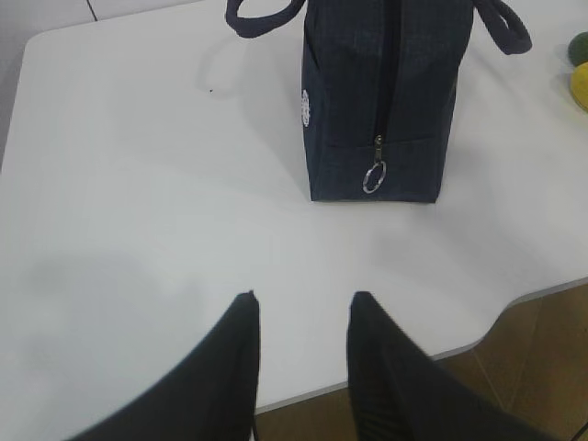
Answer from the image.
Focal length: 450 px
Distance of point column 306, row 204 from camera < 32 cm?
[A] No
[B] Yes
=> [A] No
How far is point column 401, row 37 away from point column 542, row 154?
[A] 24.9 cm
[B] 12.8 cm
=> [A] 24.9 cm
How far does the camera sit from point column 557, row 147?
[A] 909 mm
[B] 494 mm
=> [B] 494 mm
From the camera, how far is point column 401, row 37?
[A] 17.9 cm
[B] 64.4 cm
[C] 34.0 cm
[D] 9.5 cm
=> [C] 34.0 cm
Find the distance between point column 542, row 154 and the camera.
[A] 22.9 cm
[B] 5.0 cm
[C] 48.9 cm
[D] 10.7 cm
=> [C] 48.9 cm
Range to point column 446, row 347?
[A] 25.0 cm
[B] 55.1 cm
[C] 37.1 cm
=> [C] 37.1 cm
